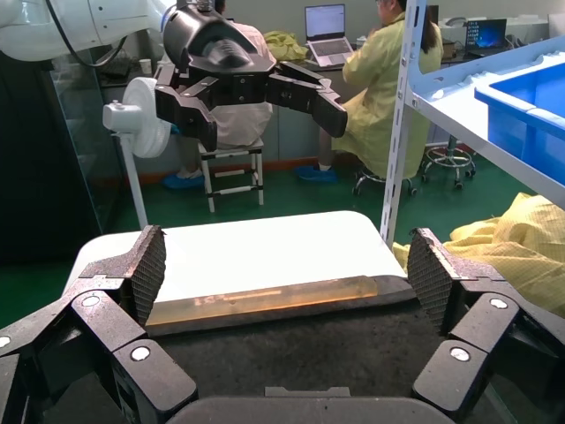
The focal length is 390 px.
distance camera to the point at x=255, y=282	63.1 centimetres
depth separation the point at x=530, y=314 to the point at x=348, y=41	252.8 centimetres
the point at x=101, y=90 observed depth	223.9 centimetres
